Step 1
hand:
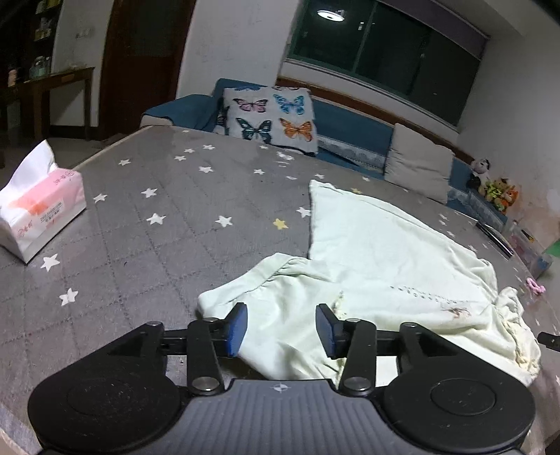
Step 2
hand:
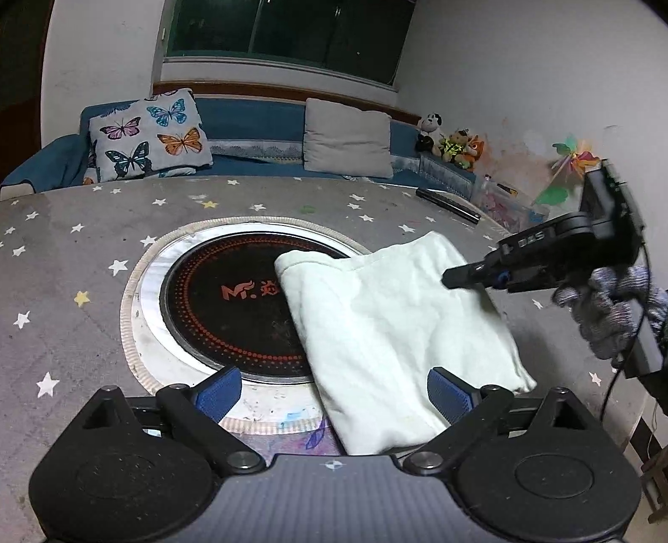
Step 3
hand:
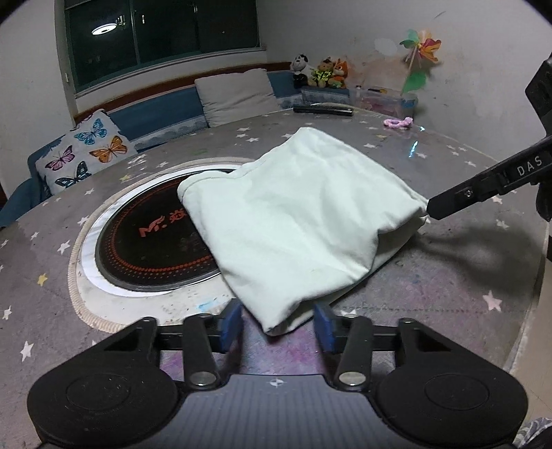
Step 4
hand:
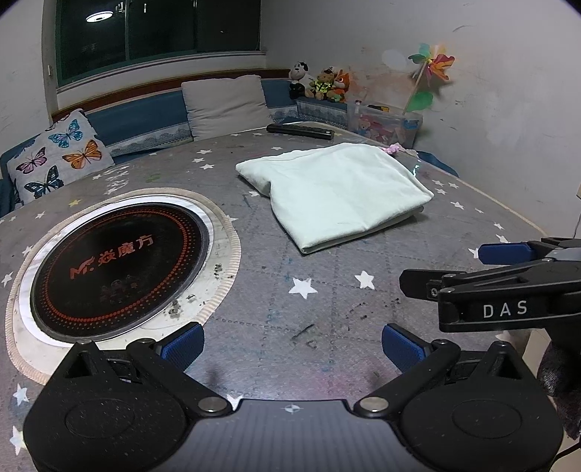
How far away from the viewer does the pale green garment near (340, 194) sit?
0.332 metres.
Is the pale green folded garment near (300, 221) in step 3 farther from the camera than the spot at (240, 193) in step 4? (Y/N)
N.
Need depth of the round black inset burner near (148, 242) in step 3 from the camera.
0.254 metres.
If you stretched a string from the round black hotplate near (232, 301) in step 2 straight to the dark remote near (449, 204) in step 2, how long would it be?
0.560 metres.
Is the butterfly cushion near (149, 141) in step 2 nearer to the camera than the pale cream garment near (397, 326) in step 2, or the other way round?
The pale cream garment.
